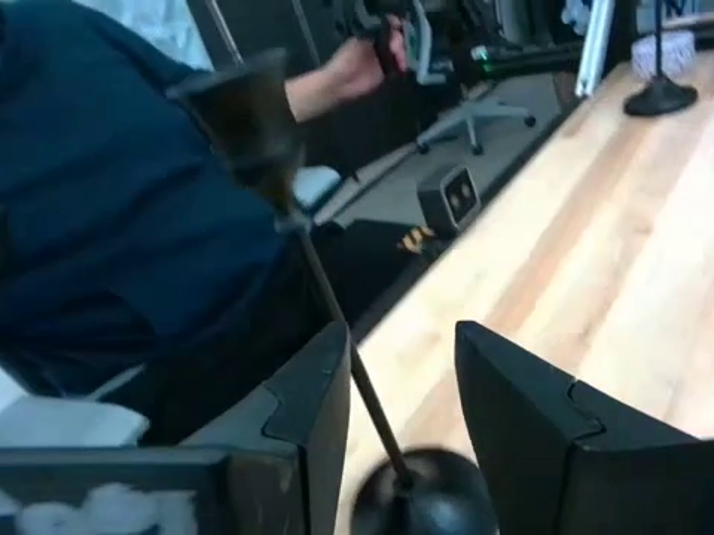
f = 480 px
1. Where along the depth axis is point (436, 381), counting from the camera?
I'd say 29.6 cm.
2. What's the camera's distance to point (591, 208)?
Roughly 38.9 cm.
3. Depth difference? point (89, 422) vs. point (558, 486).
Depth difference is 43.9 cm.
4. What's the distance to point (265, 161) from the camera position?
It's roughly 12.9 cm from the lens.
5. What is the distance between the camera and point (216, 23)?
226.5 cm, roughly.
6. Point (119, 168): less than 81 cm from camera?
yes
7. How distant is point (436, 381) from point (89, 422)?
Approximately 39.5 cm.
